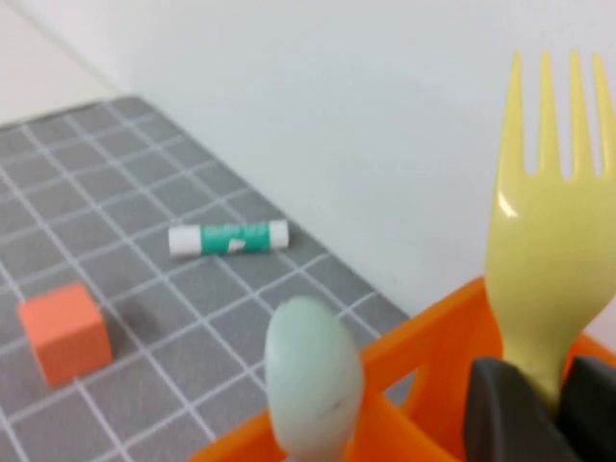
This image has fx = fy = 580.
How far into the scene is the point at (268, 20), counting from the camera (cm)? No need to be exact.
37 centimeters
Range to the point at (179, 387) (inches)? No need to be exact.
12 inches
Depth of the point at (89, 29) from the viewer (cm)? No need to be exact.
59 centimeters
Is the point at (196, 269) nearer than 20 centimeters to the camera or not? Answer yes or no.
No
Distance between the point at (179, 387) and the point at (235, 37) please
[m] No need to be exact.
0.24 meters
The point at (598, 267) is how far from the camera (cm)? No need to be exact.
11 centimeters
